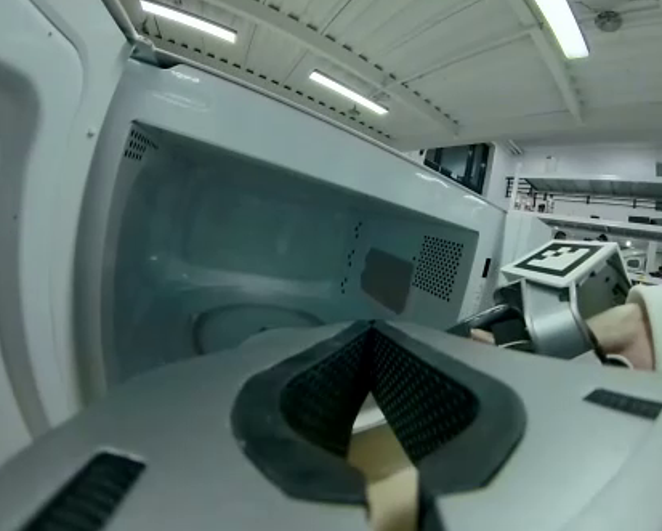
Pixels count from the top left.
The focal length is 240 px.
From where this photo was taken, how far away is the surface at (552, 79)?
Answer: 134.4 cm
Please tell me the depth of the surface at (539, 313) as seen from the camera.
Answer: 10.3 cm
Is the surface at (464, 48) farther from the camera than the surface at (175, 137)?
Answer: yes
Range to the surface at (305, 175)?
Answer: 13.0 cm
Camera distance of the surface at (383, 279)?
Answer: 34.6 cm
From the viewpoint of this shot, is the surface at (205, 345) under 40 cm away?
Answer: yes
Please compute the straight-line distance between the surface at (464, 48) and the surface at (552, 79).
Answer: 104.1 cm
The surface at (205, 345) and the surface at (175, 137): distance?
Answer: 20.6 cm
